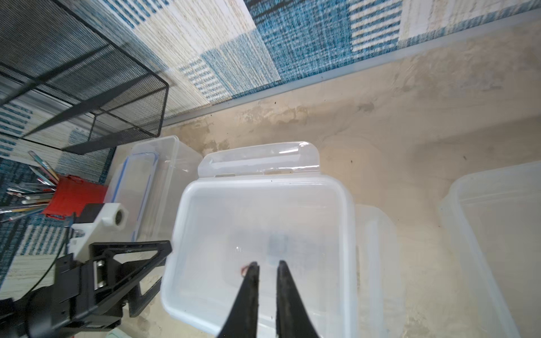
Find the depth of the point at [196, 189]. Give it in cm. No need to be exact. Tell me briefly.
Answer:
The range from the camera to the point at [196, 189] is 24 centimetres.
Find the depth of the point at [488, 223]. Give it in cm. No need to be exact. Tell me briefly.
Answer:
The range from the camera to the point at [488, 223] is 21 centimetres.
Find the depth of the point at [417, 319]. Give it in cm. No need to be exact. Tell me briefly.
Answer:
The range from the camera to the point at [417, 319] is 21 centimetres.
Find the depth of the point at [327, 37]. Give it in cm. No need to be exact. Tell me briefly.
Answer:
The range from the camera to the point at [327, 37] is 34 centimetres.
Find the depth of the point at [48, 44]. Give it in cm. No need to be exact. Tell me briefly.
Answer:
The range from the camera to the point at [48, 44] is 40 centimetres.
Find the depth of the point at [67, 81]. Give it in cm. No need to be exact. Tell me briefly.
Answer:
The range from the camera to the point at [67, 81] is 49 centimetres.
